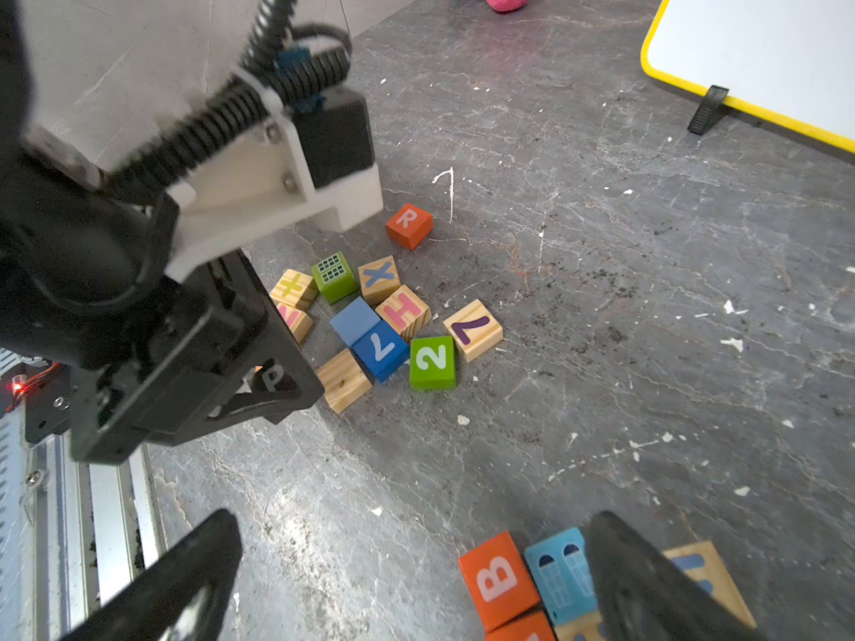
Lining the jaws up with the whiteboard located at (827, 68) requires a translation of 274 mm right and 122 mm up.
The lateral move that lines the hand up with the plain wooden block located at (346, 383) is 50 mm left.
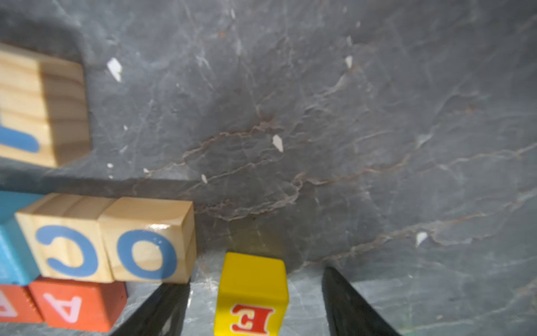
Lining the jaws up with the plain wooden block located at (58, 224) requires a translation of 72 mm left and 41 mm up.
